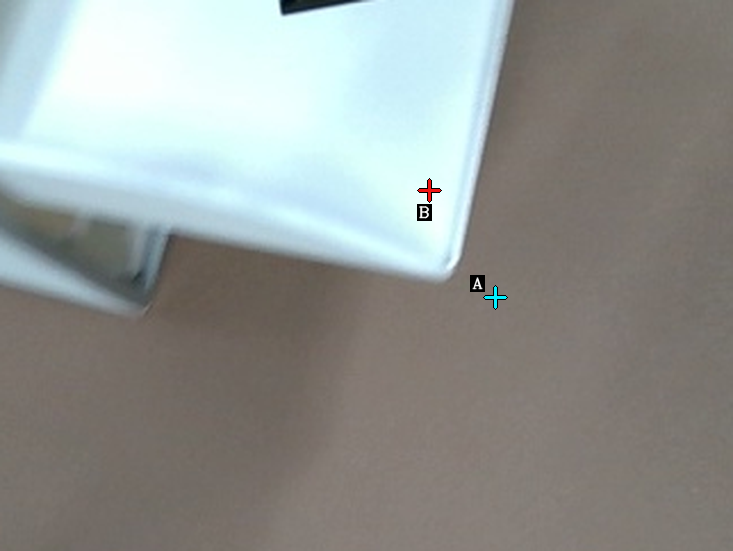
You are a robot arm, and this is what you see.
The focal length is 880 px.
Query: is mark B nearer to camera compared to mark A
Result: Yep.
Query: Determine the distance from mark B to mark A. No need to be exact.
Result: 15 cm.
